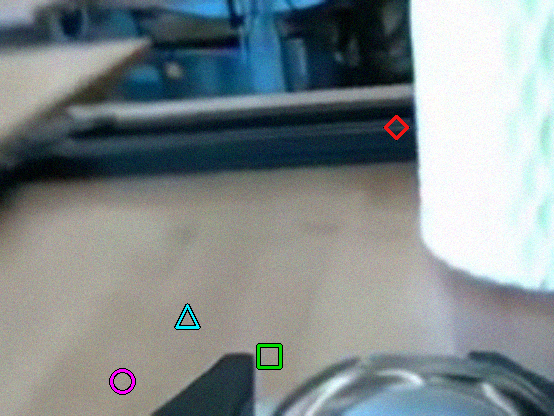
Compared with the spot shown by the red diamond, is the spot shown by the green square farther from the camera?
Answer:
no
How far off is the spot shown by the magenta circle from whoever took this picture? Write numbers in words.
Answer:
twenty-nine centimetres
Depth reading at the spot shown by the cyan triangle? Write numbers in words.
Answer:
thirty-three centimetres
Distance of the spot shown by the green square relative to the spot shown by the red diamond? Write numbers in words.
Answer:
twenty-two centimetres
